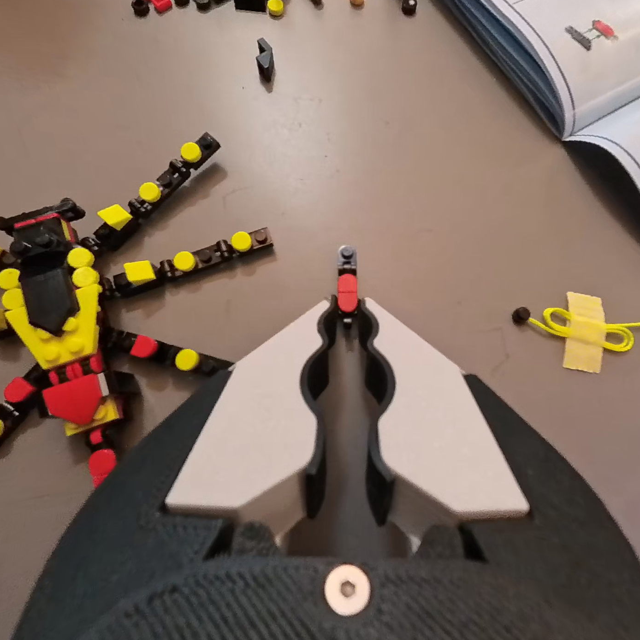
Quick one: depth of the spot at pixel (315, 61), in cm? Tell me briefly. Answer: 19.2 centimeters from the camera.
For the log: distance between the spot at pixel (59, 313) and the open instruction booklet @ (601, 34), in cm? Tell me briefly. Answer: I get 26.2 centimeters.
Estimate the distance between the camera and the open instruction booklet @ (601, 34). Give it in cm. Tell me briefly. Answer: 17.1 centimeters, roughly.
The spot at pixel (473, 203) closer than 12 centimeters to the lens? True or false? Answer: False.
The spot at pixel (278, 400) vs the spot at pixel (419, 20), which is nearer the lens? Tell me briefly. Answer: The spot at pixel (278, 400) is closer.
